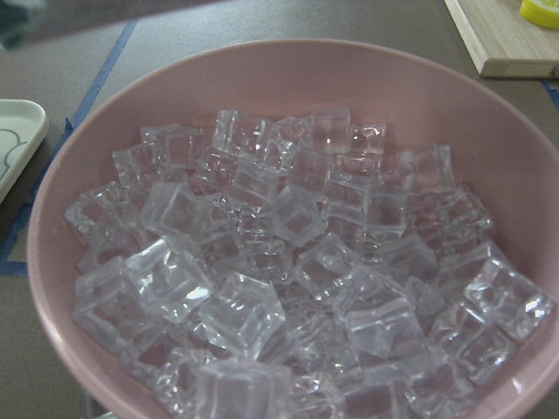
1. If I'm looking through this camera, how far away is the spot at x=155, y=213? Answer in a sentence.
The spot at x=155, y=213 sits about 18.3 cm away.
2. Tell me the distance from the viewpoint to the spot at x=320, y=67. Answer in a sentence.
It's about 22.6 cm away.
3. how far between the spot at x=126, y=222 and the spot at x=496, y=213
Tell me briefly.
16.9 cm or so.
